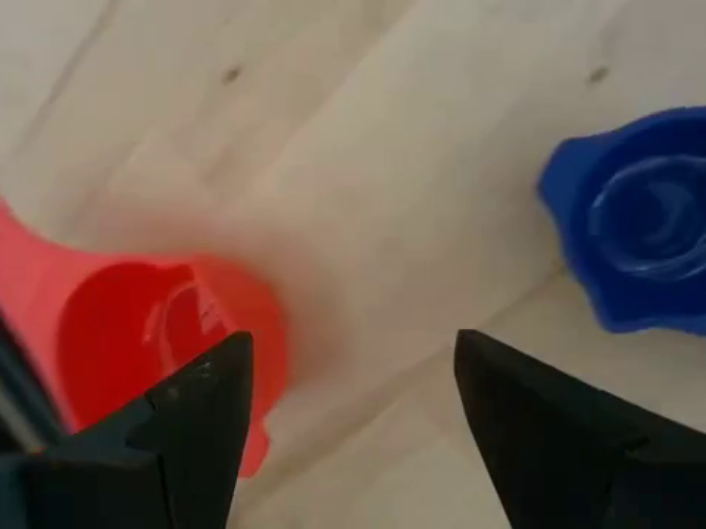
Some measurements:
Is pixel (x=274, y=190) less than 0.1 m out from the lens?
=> nope
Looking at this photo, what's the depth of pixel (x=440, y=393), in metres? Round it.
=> 0.17 m
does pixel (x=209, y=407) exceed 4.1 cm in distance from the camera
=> yep
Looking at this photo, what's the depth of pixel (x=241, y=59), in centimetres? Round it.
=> 17 cm
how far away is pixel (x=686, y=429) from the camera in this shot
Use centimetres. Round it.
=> 7 cm
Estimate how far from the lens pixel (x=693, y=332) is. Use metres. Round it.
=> 0.14 m
